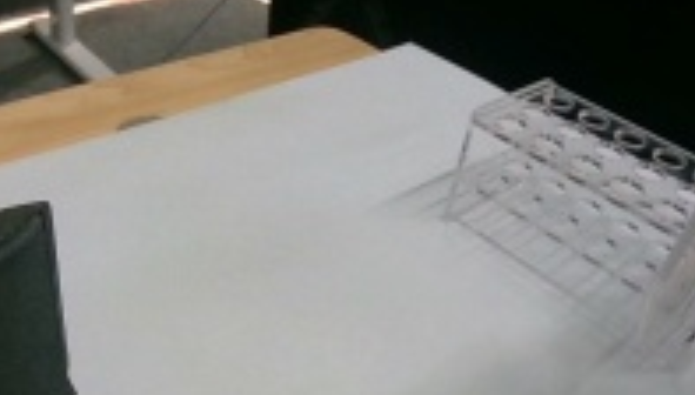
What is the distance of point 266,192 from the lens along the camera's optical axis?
0.454m

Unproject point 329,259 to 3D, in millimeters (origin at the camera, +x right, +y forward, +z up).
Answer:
(-9, 411, -33)

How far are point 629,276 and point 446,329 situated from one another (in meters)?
0.115

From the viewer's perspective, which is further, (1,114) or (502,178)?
(1,114)

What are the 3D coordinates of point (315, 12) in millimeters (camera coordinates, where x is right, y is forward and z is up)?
(-67, 1630, 392)

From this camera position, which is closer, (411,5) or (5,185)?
(5,185)

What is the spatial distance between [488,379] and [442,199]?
144 millimetres

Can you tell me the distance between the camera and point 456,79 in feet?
2.031

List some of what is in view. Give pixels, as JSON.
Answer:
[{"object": "clear rack", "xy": [583, 185]}]

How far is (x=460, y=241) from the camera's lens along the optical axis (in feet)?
1.448

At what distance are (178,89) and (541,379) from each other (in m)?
0.351

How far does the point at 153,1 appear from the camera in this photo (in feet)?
7.218

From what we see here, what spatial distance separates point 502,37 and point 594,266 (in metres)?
0.938

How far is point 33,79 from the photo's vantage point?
1.739 meters

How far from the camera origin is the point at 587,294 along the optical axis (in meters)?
0.415

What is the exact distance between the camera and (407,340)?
0.370 m

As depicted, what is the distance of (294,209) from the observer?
442 millimetres

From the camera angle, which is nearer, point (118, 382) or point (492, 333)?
point (118, 382)
